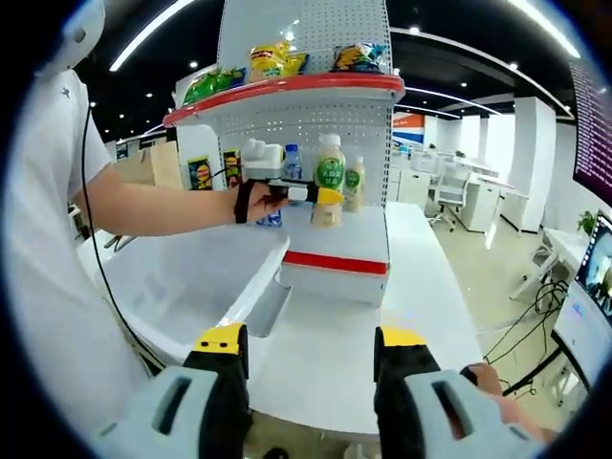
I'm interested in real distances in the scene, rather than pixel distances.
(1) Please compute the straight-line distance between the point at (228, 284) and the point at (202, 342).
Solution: Roughly 44.3 centimeters.
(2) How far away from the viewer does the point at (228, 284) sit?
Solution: 47.2 centimeters from the camera.
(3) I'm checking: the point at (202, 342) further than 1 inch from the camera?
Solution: yes
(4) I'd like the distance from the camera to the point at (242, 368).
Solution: About 6.5 centimeters.
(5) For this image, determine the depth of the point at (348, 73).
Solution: Looks like 30.4 centimeters.
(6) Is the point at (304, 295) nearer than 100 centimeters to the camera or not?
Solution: yes
